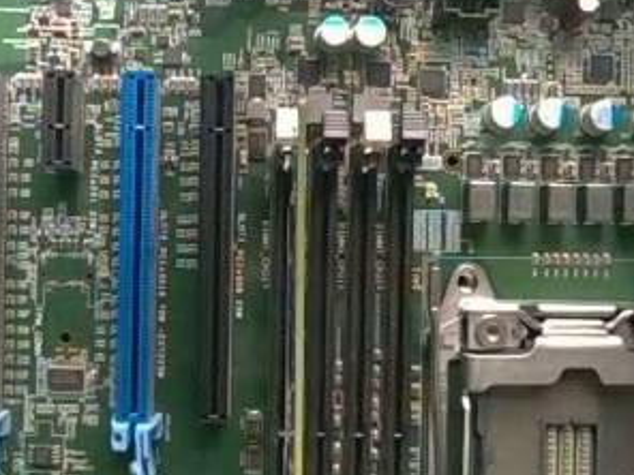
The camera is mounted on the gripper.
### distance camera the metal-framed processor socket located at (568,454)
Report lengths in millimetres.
233mm

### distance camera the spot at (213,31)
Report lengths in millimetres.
225mm

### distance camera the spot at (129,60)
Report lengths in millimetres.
223mm

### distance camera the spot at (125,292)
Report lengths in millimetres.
214mm

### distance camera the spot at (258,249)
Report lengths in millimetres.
227mm

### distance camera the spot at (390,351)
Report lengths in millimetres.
228mm

